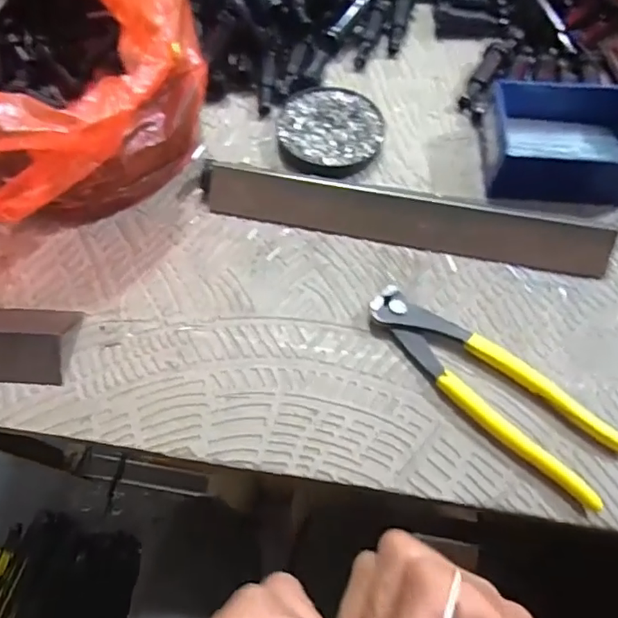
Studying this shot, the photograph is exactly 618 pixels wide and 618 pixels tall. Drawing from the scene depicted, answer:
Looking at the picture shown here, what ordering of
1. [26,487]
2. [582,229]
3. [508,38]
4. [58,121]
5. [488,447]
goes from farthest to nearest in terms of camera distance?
1. [26,487]
2. [508,38]
3. [582,229]
4. [488,447]
5. [58,121]

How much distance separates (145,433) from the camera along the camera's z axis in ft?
1.031

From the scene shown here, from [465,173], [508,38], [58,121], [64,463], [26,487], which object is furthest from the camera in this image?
[26,487]

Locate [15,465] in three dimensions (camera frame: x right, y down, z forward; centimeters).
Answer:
(-59.3, 31.5, 103.0)

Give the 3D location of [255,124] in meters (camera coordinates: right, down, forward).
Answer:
(-0.046, -0.158, 0.433)

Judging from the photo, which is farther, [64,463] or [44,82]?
[64,463]

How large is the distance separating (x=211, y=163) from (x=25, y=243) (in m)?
0.150

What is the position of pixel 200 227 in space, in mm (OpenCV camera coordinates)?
(-82, -62, 382)

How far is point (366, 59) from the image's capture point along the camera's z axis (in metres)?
0.461

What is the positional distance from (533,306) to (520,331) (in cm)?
2.2

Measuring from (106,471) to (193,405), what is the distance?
2.311 ft

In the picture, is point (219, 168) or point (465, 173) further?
point (465, 173)

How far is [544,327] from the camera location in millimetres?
358

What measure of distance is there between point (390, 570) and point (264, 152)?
321mm

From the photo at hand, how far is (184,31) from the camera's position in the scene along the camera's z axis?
0.347 metres

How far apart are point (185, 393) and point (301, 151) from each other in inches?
8.06

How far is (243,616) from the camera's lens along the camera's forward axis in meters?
0.176

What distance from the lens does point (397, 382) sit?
1.111 ft

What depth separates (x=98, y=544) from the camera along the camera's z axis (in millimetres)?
969

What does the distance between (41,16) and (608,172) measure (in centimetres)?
48.0

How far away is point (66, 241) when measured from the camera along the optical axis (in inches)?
14.58

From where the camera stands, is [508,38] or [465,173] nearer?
[465,173]

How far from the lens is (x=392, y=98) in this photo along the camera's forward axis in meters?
0.449
